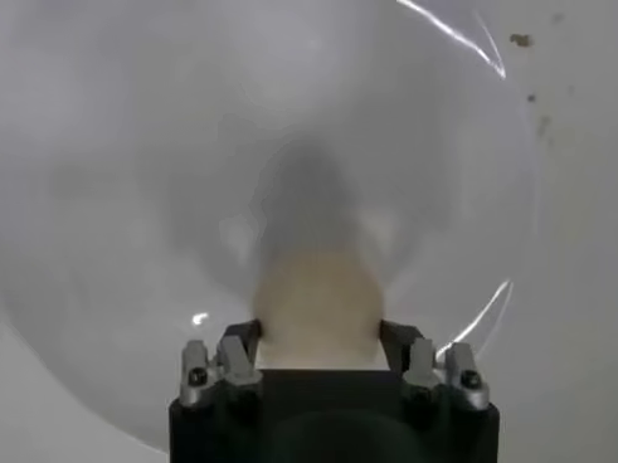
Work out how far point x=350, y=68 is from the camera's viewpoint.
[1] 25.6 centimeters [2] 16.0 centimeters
1
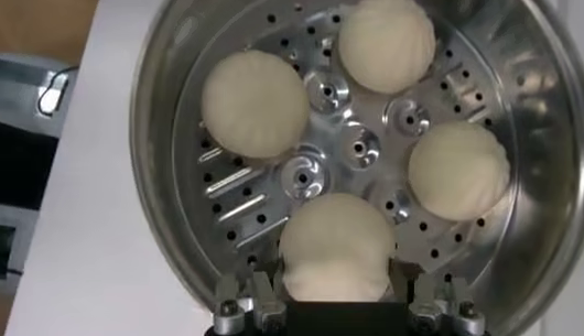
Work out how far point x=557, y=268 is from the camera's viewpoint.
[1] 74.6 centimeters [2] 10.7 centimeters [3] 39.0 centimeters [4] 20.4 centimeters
4
